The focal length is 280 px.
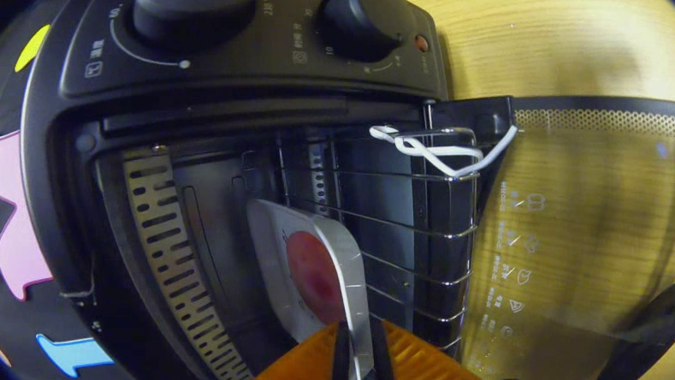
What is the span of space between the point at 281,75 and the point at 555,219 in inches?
5.68

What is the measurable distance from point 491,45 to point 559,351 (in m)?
0.216

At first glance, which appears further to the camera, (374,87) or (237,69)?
(374,87)

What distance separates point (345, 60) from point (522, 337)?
0.657 ft

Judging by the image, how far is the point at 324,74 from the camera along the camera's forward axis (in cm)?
9.1

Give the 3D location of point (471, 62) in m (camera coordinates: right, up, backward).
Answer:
(0.073, 0.084, -0.126)

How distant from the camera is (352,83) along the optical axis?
9.8cm

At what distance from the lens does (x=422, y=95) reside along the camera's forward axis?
0.120m

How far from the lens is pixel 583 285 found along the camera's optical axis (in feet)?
0.305

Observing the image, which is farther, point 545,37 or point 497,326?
point 497,326

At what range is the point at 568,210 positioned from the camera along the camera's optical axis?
0.101 metres

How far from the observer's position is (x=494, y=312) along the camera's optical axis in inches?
5.30

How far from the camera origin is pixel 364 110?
0.371ft

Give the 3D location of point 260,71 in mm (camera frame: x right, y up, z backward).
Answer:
(-25, 44, -79)

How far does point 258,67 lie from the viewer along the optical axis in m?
0.078

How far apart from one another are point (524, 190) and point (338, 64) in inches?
4.45
